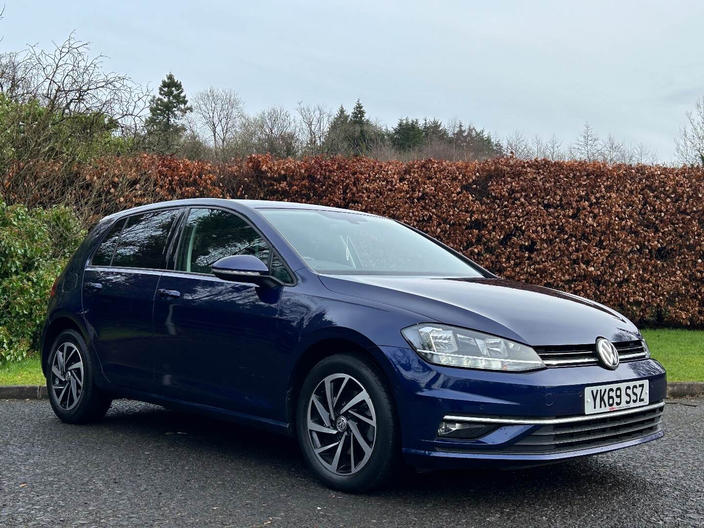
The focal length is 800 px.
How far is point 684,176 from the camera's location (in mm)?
13070

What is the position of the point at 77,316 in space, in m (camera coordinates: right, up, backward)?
(-2.09, -0.40, -6.10)

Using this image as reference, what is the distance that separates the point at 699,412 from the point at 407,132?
61.5 m

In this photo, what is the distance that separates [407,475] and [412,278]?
115cm

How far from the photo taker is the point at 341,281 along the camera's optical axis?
4461 millimetres

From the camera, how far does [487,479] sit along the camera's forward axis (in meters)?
4.62

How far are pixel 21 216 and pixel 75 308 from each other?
15.3 feet

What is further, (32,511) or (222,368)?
(222,368)

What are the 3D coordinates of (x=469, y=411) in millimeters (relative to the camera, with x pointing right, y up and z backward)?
(563, -709, -3824)

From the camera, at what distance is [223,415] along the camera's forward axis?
4.91 m

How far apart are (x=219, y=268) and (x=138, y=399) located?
5.05 ft

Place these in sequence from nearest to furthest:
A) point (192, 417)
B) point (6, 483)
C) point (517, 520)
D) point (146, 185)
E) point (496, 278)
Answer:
point (517, 520) < point (6, 483) < point (496, 278) < point (192, 417) < point (146, 185)

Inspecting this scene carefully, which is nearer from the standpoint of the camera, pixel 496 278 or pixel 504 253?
pixel 496 278

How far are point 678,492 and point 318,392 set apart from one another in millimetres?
2047

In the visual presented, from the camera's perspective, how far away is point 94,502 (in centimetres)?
412

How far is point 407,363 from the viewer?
393 cm

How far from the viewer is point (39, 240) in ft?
33.5

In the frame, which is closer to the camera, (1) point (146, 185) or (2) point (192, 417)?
(2) point (192, 417)

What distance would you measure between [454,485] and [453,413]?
0.82 meters

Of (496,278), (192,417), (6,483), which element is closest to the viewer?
(6,483)

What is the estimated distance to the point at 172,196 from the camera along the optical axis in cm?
1245

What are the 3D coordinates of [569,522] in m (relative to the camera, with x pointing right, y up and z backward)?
(1.04, -1.24, -3.81)

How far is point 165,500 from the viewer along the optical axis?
4164 mm
